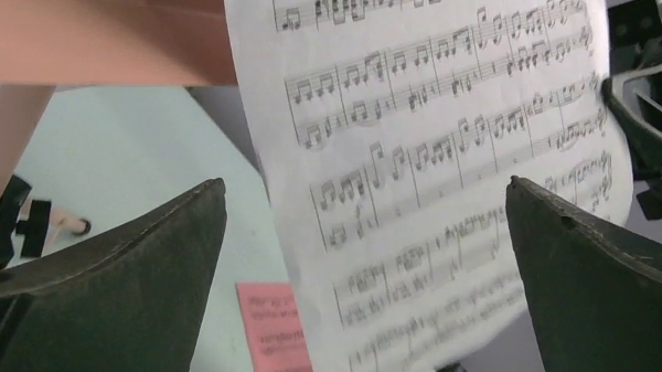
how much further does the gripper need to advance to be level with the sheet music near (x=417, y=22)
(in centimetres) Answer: 7.2
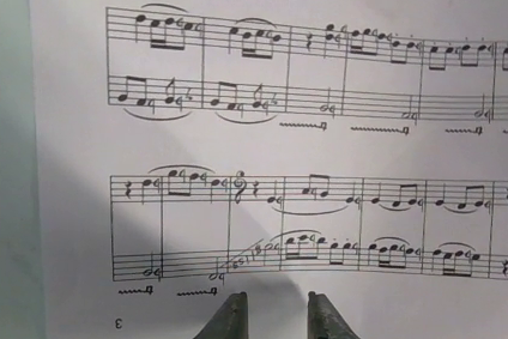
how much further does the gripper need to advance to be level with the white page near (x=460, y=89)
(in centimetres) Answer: 5.2
